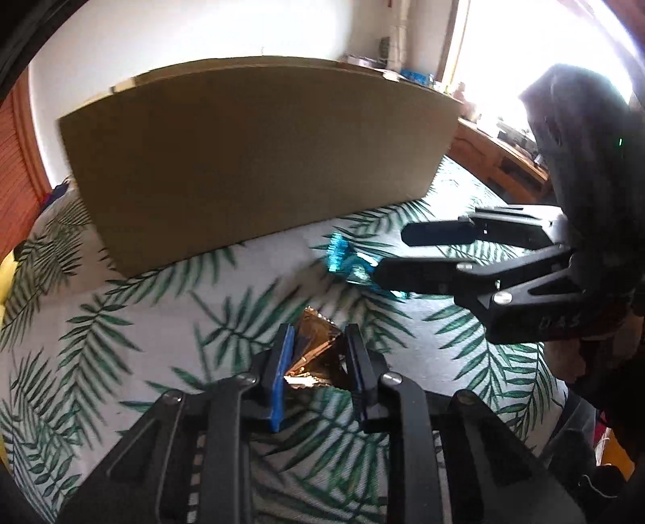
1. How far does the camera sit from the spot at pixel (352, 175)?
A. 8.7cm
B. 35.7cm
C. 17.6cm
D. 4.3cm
C
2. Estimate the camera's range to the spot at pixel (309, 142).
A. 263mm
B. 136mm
B
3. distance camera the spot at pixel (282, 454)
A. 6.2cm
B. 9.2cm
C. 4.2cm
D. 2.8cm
B
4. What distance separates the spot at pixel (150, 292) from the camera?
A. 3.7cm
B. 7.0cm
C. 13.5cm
C
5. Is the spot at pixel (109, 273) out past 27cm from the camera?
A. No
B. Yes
A
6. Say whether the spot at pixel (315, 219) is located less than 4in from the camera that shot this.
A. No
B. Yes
A
